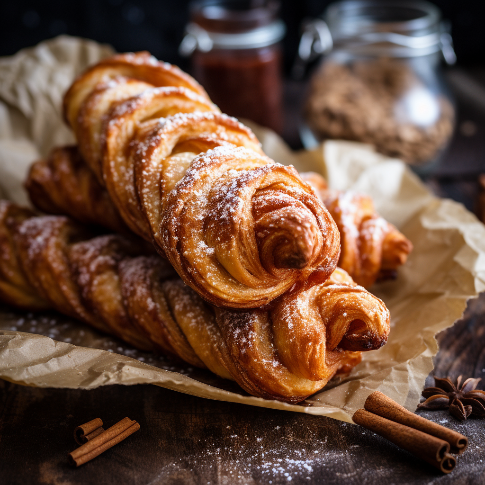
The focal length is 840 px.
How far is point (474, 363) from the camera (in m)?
0.424
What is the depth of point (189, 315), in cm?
39.8
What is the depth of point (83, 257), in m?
0.446
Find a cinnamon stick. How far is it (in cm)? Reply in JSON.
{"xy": [409, 439], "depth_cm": 35.1}
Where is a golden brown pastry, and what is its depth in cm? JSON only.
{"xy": [199, 184], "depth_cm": 37.1}
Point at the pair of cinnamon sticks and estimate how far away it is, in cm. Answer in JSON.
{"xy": [411, 431], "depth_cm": 35.4}
